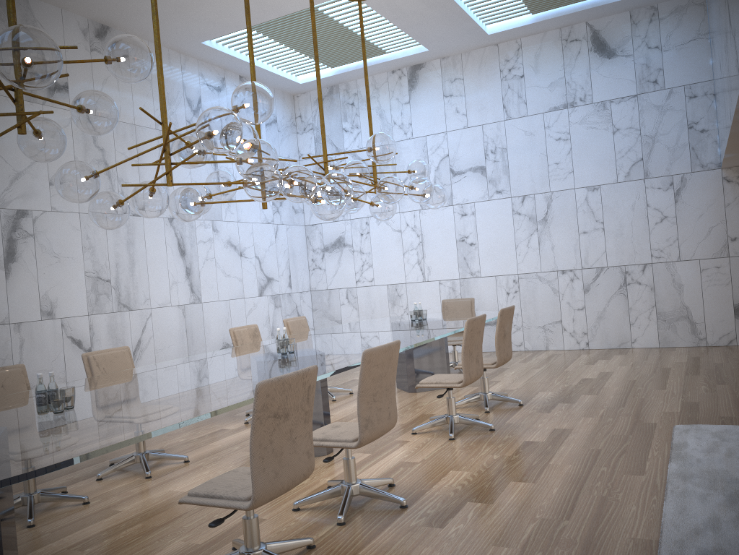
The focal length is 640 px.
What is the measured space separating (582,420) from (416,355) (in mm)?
2418

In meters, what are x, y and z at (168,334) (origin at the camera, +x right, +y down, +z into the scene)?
(-2.80, 0.80, 8.93)

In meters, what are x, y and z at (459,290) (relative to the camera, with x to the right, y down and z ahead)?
(1.52, 0.21, 10.86)

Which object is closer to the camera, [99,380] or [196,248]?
[99,380]

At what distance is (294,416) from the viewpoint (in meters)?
3.06

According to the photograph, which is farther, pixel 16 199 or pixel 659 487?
pixel 16 199

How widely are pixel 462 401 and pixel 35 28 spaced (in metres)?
5.00

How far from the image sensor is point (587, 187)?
984 centimetres

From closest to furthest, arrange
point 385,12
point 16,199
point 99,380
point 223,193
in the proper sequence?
1. point 99,380
2. point 223,193
3. point 16,199
4. point 385,12

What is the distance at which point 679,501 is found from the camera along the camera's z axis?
3565 mm

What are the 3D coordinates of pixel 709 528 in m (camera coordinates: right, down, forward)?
(1.68, 1.24, 3.16)

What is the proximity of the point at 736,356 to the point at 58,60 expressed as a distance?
8.26 meters

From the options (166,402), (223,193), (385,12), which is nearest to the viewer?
(166,402)

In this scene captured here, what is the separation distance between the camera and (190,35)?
8942 millimetres

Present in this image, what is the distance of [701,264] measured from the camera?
9.16 m

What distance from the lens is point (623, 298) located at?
31.7ft

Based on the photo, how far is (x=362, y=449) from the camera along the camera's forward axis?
208 inches

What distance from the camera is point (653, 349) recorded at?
30.7 feet

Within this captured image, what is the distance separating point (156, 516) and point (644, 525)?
2913mm

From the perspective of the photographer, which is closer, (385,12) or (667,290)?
(385,12)

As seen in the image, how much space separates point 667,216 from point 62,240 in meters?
8.19

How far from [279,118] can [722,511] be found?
9991mm

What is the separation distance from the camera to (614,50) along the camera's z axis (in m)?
9.58
